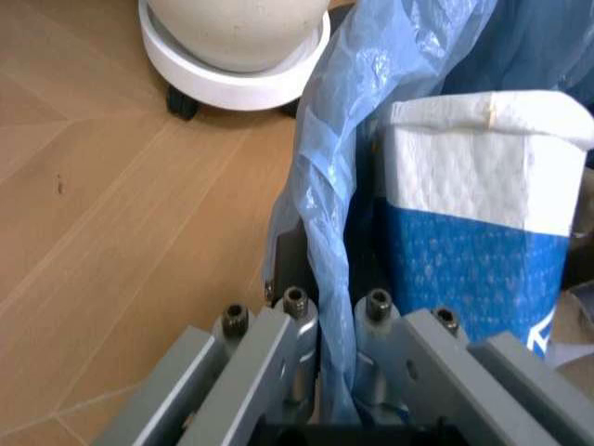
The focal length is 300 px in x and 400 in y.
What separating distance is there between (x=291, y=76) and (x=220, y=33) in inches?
6.01

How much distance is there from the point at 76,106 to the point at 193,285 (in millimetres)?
396

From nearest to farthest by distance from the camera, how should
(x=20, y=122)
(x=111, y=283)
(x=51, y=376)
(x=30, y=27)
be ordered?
1. (x=51, y=376)
2. (x=111, y=283)
3. (x=20, y=122)
4. (x=30, y=27)

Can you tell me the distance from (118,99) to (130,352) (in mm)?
414

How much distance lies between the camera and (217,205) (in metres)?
0.56

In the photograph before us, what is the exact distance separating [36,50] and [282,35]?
56.4cm

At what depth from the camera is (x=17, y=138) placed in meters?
0.55

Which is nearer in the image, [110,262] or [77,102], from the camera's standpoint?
[110,262]

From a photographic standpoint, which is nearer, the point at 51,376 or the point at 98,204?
the point at 51,376

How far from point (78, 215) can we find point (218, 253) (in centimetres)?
24.1

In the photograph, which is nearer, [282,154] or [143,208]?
[143,208]

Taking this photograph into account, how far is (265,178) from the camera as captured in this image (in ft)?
1.98

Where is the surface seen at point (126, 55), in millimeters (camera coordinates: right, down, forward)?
(-390, -292, 695)

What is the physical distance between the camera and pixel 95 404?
1.307 ft

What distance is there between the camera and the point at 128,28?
0.74 m

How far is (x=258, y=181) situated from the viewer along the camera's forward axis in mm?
597

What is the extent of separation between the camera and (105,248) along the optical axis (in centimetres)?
48.9

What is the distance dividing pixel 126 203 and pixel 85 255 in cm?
9.1

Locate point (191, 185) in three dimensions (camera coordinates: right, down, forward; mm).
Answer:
(-194, -54, 568)

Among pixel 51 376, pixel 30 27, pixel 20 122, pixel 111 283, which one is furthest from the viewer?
pixel 30 27

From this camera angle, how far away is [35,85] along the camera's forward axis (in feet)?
2.02

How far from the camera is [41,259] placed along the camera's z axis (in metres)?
0.47

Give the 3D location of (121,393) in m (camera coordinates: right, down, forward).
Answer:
(-0.237, 0.173, 0.408)
